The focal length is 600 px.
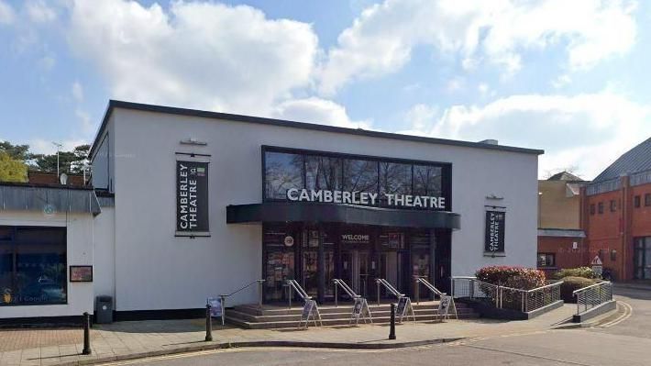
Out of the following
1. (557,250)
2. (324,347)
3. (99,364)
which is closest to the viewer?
(99,364)

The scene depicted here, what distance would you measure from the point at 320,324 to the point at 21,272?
27.6 feet

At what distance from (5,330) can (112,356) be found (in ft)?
17.0

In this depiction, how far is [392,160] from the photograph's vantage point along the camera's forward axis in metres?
23.2

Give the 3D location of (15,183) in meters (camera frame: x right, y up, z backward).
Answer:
(-8.25, 0.00, -15.91)

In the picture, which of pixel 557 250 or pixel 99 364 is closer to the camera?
pixel 99 364

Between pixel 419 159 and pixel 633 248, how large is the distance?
26.3 metres

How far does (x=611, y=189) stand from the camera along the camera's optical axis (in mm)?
45094

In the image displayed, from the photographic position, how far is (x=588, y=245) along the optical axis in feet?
154

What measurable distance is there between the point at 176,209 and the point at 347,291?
20.0 ft

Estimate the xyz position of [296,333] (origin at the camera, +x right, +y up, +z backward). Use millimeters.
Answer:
(-766, -3989, -15875)

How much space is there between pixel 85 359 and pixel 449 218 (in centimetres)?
1425

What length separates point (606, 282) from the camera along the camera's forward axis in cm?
2309

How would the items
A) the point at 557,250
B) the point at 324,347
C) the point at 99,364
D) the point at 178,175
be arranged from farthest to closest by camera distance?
the point at 557,250 → the point at 178,175 → the point at 324,347 → the point at 99,364

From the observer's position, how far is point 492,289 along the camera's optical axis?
2095 centimetres

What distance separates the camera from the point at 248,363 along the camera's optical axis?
11641mm

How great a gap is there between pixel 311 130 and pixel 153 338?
9.68 metres

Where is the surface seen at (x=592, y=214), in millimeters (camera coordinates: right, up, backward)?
(21158, -2468, -47375)

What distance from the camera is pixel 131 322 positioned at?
17.8 metres

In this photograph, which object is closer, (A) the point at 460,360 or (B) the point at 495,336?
(A) the point at 460,360

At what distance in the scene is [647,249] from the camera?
4097 cm

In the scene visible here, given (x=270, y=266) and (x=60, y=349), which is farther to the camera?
(x=270, y=266)

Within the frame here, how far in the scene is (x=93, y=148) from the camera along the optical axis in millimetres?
25484
